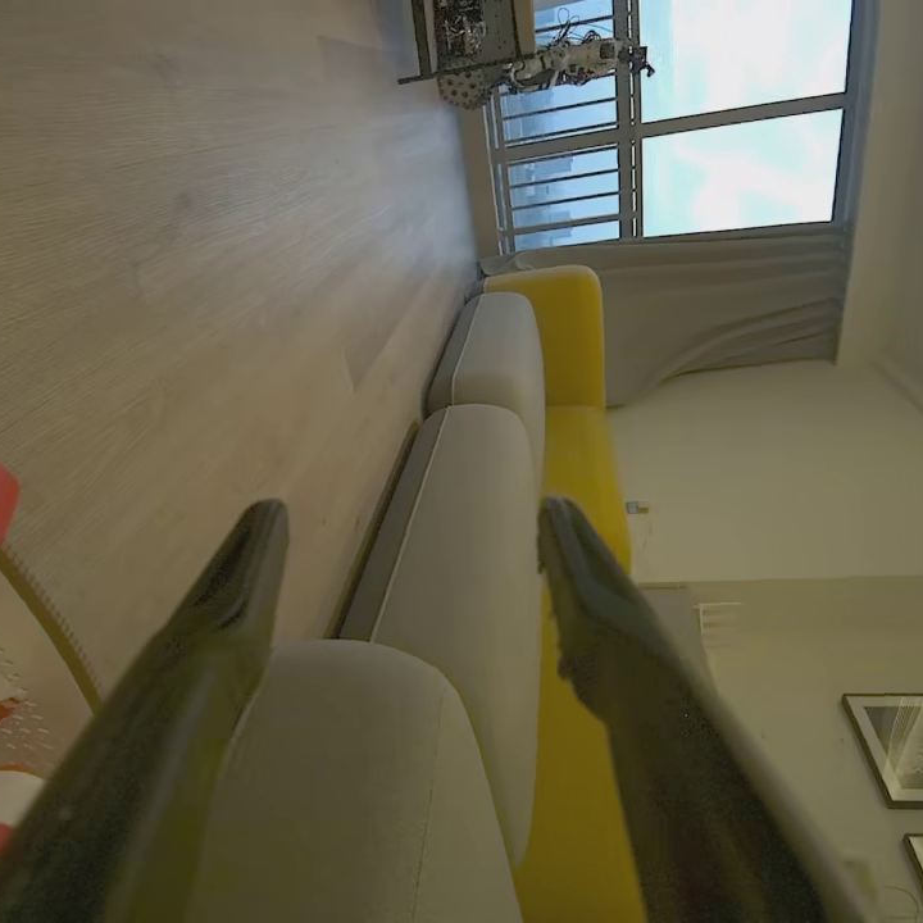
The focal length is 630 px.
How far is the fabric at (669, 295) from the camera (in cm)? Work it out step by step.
Physical size ≈ 77.5 cm
Edges: (664, 239), (677, 373)
Size in the image = sqrt((677 - 664)^2 + (373 - 239)^2) = 135 px
Distance = focal length * physical size / size in the image = 630 * 77.5 / 135 = 361.7 cm
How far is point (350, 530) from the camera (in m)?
1.370
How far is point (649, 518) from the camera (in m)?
2.735
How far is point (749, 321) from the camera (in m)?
3.590
